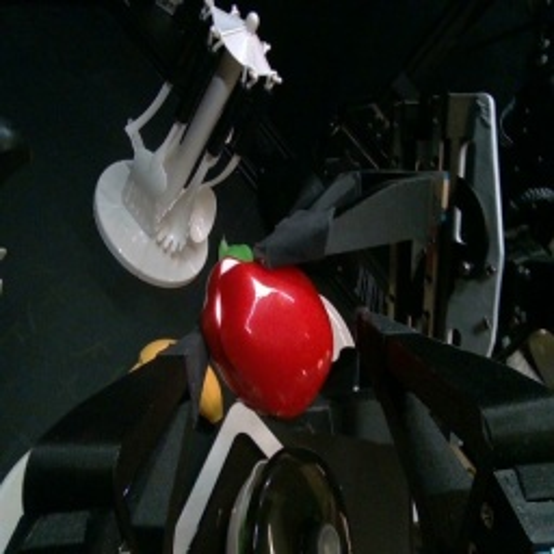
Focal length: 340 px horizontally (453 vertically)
### What's farther from the viewpoint: pixel <94, 475> or pixel <449, 500>? Use a full sentence.
For pixel <94, 475> versus pixel <449, 500>, the deeper object is pixel <449, 500>.

### how far is it pixel <94, 475> to pixel <498, 446>
Use cm. No need to be exact. Use a full sentence.
The straight-line distance between pixel <94, 475> and pixel <498, 446> is 8 cm.

### depth from camera for pixel <35, 492>
Use cm. No need to be exact. Use a full sentence.
From the lens, pixel <35, 492> is about 7 cm away.

